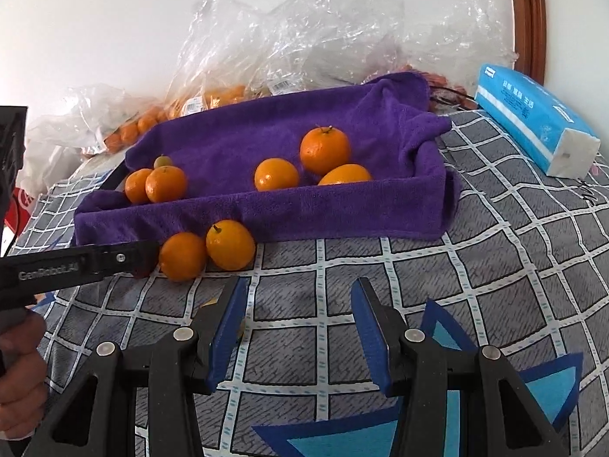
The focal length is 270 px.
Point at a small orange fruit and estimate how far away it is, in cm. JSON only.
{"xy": [230, 245], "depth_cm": 15.9}
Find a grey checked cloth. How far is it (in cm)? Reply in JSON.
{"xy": [519, 231], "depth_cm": 13.8}
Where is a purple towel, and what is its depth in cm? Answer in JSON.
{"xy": [410, 198], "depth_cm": 15.4}
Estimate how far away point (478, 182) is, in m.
0.190
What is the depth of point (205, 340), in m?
0.072
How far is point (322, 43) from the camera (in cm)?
29.9
